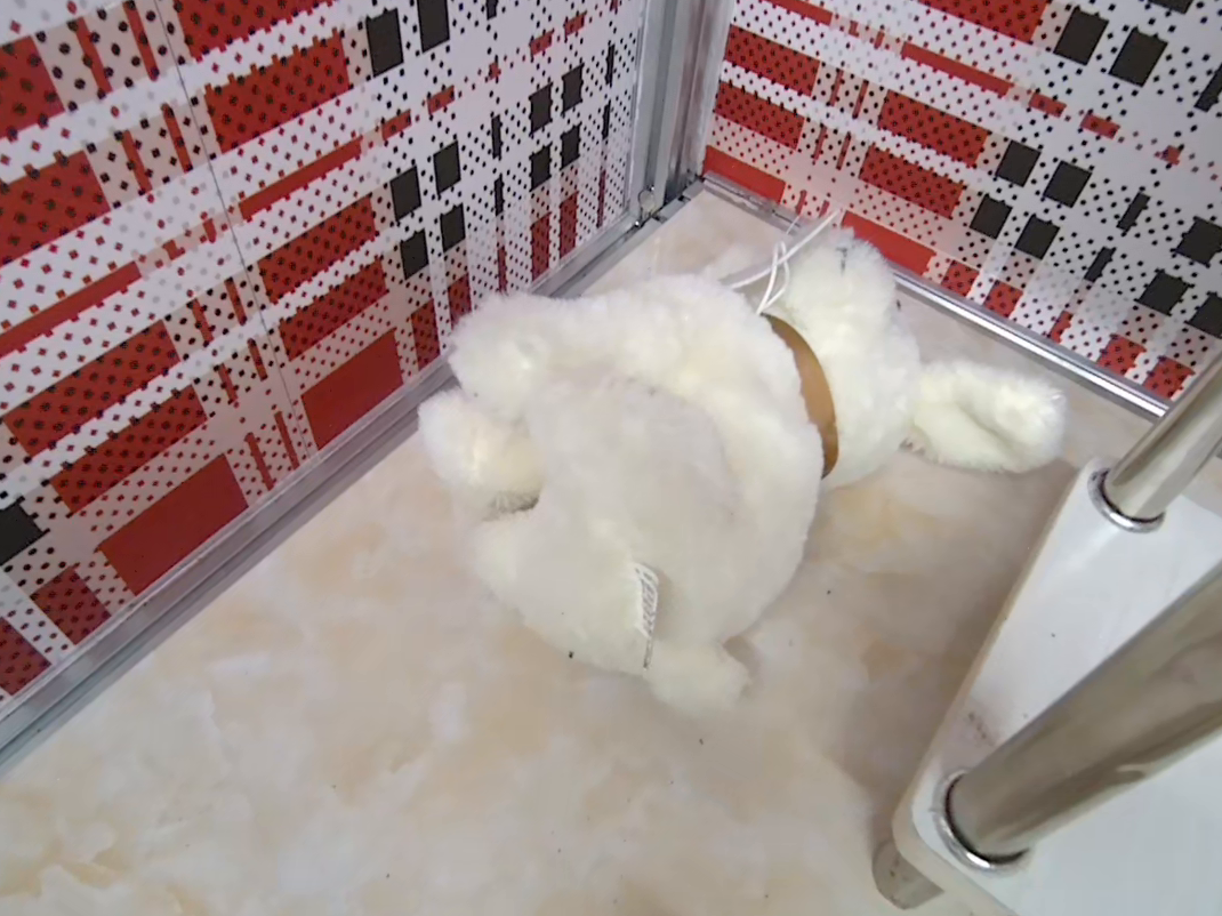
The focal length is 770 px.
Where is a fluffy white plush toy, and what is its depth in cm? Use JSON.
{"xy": [648, 425], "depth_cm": 25.4}
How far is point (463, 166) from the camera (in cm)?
41.9
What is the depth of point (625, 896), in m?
0.284
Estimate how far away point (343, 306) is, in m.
0.395
